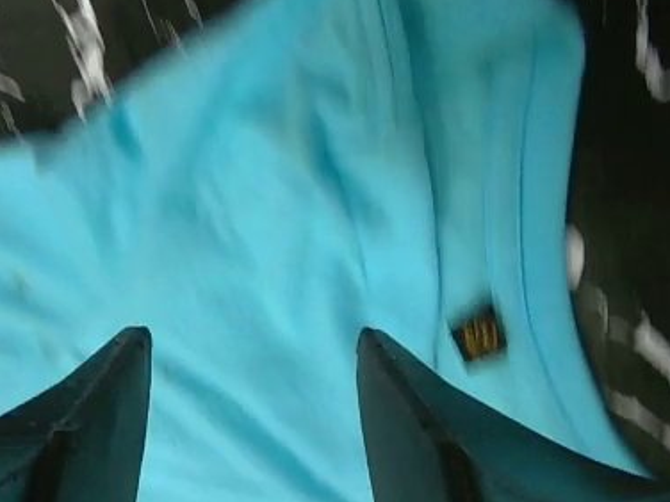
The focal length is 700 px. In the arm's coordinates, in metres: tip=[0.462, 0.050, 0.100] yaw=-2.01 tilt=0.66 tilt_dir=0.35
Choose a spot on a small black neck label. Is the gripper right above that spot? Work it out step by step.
Small black neck label: at (480, 337)
Going straight down, the gripper lands at: (388, 216)
Gap right in the picture ≈ 0.033 m
Gap up in the picture ≈ -0.037 m
Picture right, in the arm's axes = (cos(yaw), sin(yaw)) = (cos(-2.01), sin(-2.01)) = (-0.425, -0.905)
Picture up, in the arm's axes = (-sin(yaw), cos(yaw)) = (0.905, -0.425)
Move = gap right · picture right + gap up · picture up = 0.033 · (-0.425, -0.905) + (-0.037) · (0.905, -0.425) = (-0.048, -0.014) m
Target = tip + move = (0.462, 0.050) + (-0.048, -0.014) = (0.414, 0.036) m
Distance to move = √((-0.048)² + (-0.014)²) = 0.050 m
Lined up (within 0.02 m)? 0.050 ≥ 0.02, so no
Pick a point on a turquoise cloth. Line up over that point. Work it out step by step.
Turquoise cloth: at (346, 159)
Going straight down, the gripper lands at: (388, 216)
Gap right in the picture ≈ -0.014 m
Gap up in the picture ≈ 0.016 m
Picture right, in the arm's axes = (cos(yaw), sin(yaw)) = (cos(-2.01), sin(-2.01)) = (-0.425, -0.905)
Picture up, in the arm's axes = (-sin(yaw), cos(yaw)) = (0.905, -0.425)
Move = gap right · picture right + gap up · picture up = -0.014 · (-0.425, -0.905) + 0.016 · (0.905, -0.425) = (0.020, 0.006) m
Target = tip + move = (0.462, 0.050) + (0.020, 0.006) = (0.482, 0.056) m
Distance to move = √(0.020² + 0.006²) = 0.021 m
Already lined up (within 0.02 m)? 0.021 ≥ 0.02, so no
